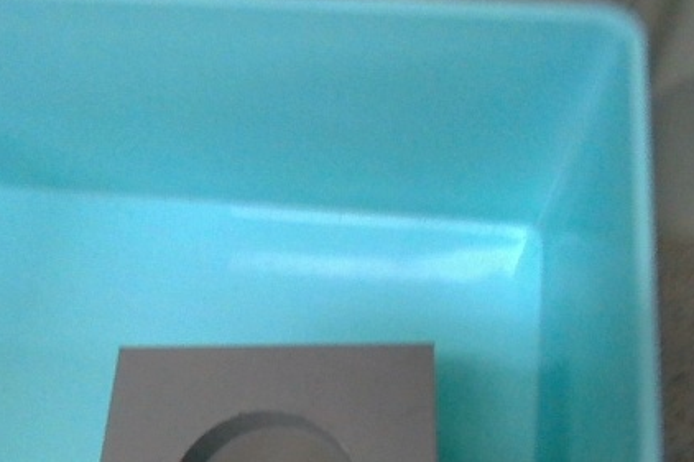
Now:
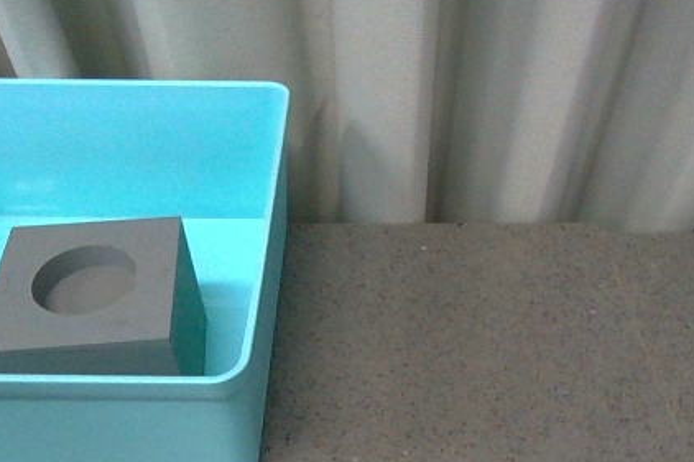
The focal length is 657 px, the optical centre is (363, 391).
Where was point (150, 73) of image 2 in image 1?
out of view
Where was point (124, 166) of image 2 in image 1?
[292, 137]
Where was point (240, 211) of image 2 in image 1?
[475, 209]
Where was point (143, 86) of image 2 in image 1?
[347, 10]
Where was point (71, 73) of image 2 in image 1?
out of view
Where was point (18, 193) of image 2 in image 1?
[121, 165]
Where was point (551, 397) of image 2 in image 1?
out of view
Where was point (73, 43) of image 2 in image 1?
out of view
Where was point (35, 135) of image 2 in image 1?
[146, 85]
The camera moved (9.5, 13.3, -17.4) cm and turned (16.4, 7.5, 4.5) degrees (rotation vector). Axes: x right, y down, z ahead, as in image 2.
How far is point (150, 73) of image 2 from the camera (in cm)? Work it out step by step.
Same point in image 1: out of view, so can't triangulate
Depth by eye ≈ 41.9 cm
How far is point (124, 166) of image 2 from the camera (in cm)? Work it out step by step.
Same point in image 1: (292, 137)
Lens distortion: small
With the camera's turn undone = (292, 137) rotated by (-16.4, -7.5, -4.5) degrees = (198, 342)
Parallax in y = 342 - 166 = 176 px
Pixels from centre = 342 - 391 = -49 px
Depth = (focal length * move down - pixels from centre * move ahead) / parallax = (657 * 13.3 - (-49) * (-17.4)) / 176 = (8738.1 - 852.6) / 176 = 7885.5 / 176 = 44.8 cm
